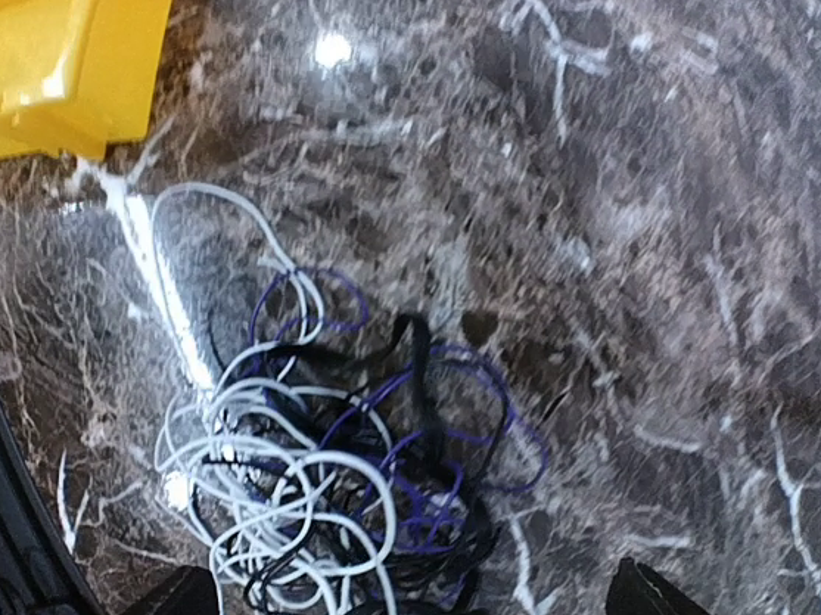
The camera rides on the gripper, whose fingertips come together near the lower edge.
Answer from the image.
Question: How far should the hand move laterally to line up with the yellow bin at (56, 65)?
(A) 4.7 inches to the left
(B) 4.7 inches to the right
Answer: A

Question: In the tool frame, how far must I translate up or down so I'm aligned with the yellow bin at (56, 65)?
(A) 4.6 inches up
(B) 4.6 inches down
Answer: A

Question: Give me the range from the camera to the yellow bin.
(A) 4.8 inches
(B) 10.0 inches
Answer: A

